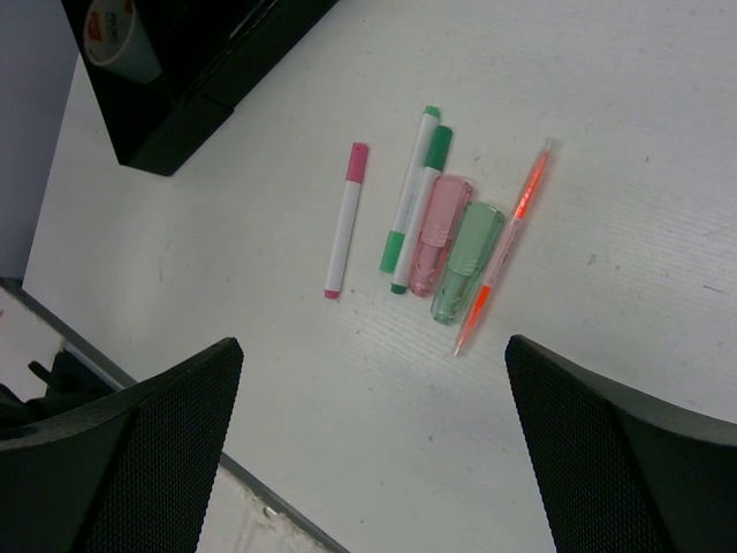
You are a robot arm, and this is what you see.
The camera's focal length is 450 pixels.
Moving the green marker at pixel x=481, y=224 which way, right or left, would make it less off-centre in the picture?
left
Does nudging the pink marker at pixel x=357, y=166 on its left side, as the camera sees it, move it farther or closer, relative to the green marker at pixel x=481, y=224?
closer
